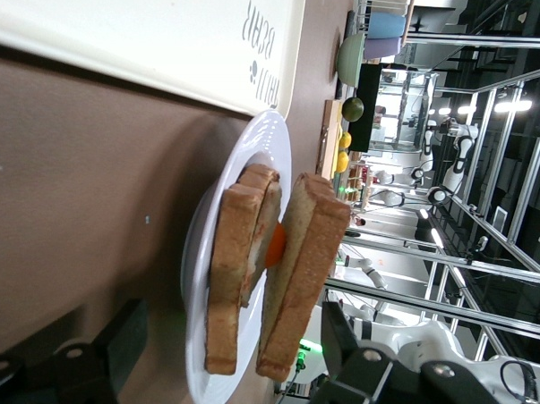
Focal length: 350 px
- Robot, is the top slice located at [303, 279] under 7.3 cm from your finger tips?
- yes
